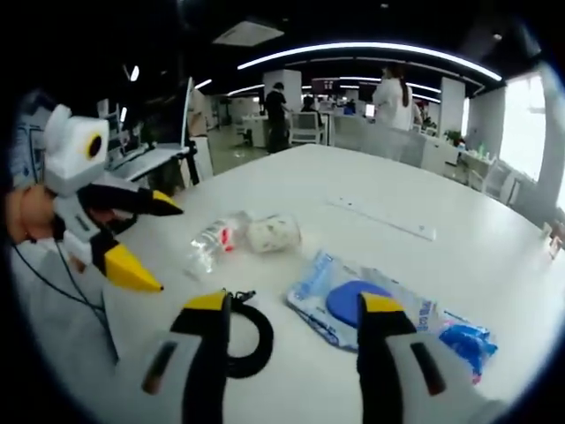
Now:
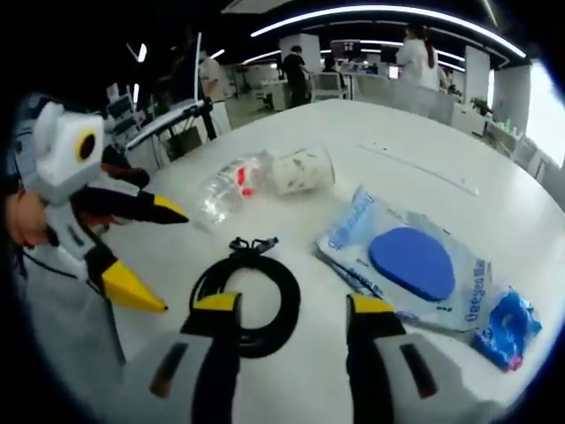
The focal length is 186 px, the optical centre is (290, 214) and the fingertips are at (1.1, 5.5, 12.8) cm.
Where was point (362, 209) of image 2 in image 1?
[321, 268]
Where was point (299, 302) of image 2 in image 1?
[272, 340]
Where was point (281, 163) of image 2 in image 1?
[256, 227]
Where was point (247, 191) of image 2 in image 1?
[229, 247]
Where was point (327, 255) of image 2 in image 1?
[293, 304]
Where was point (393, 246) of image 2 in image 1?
[345, 296]
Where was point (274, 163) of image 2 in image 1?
[251, 226]
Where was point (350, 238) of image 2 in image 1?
[311, 291]
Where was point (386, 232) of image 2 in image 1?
[340, 286]
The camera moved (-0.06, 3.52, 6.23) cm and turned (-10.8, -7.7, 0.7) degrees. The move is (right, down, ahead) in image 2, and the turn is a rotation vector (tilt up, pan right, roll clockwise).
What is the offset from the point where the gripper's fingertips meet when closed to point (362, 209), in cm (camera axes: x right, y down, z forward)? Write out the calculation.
In image 1: (321, 268)
Lens distortion: too large to triangulate
Depth by eye ≈ 21.0 cm
Right of the camera ≈ 8.6 cm
Down from the camera ≈ -0.6 cm
From the fingertips = (right, down, depth) − fingertips = (8.6, -0.6, 21.0) − (1.1, 5.5, 12.8) = (7.5, -6.1, 8.2) cm
Between the fingers? no
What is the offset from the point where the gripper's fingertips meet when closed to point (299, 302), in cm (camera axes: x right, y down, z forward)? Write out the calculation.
In image 1: (272, 340)
Lens distortion: too large to triangulate
Depth by eye ≈ 15.5 cm
Right of the camera ≈ 0.8 cm
Down from the camera ≈ 8.0 cm
From the fingertips = (right, down, depth) − fingertips = (0.8, 8.0, 15.5) − (1.1, 5.5, 12.8) = (-0.3, 2.5, 2.7) cm
Between the fingers? no
